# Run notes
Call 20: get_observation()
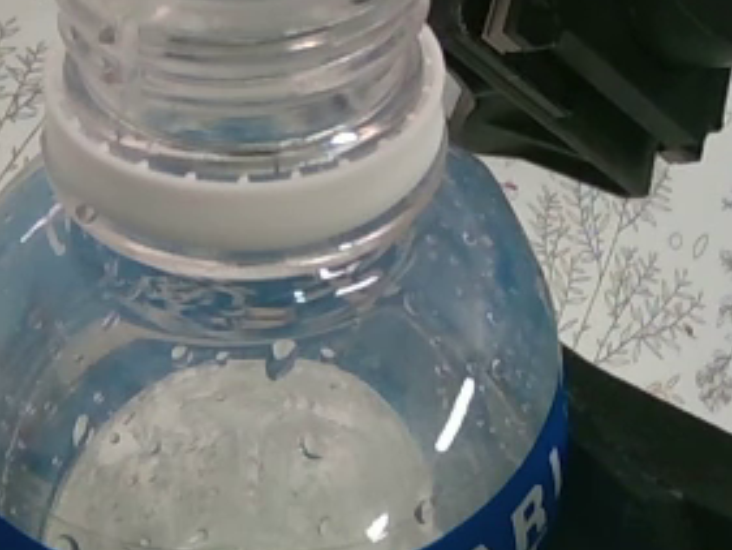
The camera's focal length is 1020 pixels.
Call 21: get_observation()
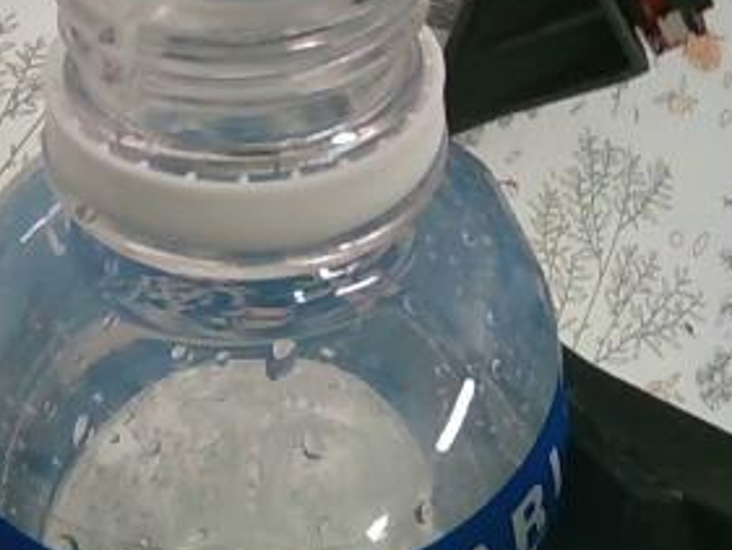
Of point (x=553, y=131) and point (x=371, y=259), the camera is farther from point (x=553, y=131).
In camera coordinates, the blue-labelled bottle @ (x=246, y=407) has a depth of 3.8 inches.
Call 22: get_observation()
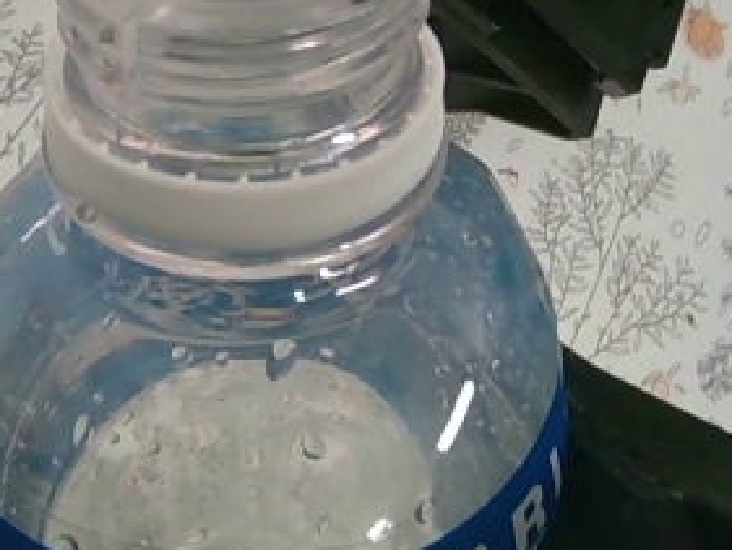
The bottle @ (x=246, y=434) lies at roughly 3.3 inches from the camera.
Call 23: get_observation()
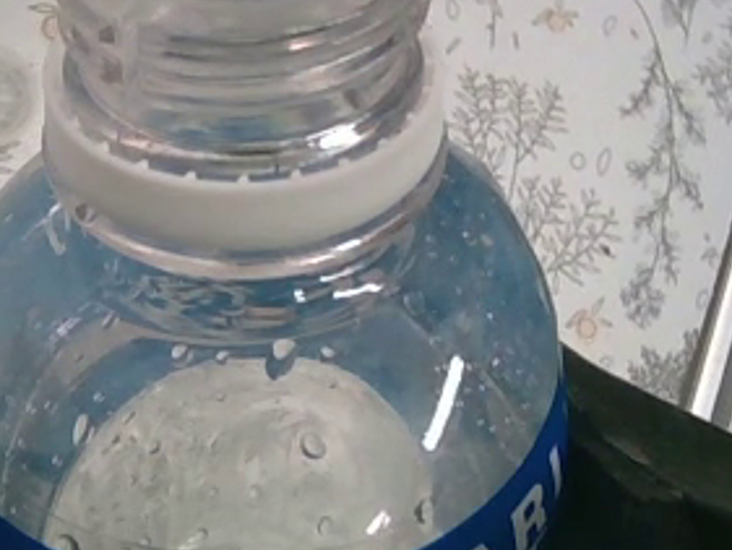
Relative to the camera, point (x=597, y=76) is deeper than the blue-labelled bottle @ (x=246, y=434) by 12.6 inches.
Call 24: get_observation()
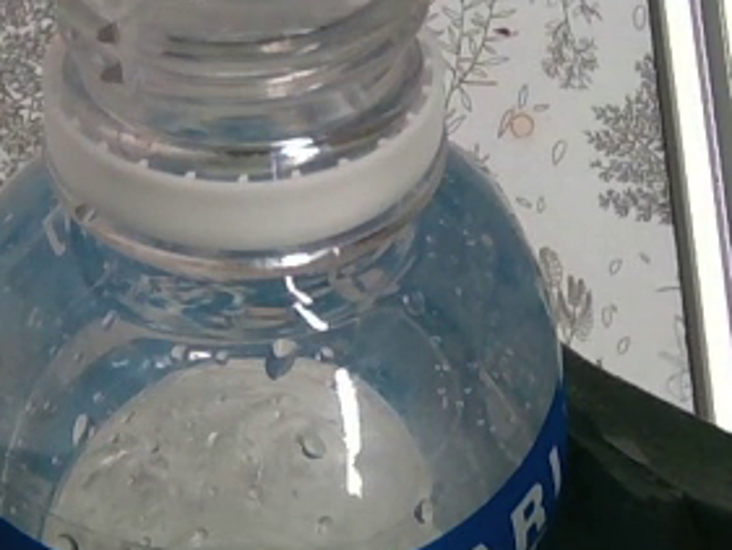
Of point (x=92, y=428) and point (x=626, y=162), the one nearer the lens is point (x=92, y=428).
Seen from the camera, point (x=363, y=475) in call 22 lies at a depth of 3.3 inches.
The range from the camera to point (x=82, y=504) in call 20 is 3.5 inches.
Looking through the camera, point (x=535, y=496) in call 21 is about 4.1 inches away.
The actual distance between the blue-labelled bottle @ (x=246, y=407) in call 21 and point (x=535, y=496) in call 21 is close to 1.2 inches.
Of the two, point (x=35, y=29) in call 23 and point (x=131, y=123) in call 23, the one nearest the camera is point (x=131, y=123) in call 23.
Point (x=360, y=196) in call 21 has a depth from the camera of 3.7 inches.
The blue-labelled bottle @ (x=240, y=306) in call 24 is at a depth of 3.3 inches.
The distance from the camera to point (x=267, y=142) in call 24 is 2.9 inches.
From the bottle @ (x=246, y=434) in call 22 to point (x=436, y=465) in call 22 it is 0.6 inches.
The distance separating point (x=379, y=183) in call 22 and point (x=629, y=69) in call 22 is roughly 8.7 inches.
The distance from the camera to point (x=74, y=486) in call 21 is 3.7 inches.
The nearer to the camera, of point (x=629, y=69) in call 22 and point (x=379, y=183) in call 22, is point (x=379, y=183) in call 22.
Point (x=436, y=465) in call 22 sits 3.4 inches from the camera.
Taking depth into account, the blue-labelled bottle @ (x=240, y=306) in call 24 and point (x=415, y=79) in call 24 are 0.9 inches apart.
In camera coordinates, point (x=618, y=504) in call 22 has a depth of 3.5 inches.
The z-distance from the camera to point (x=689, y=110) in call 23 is 16.4 inches.
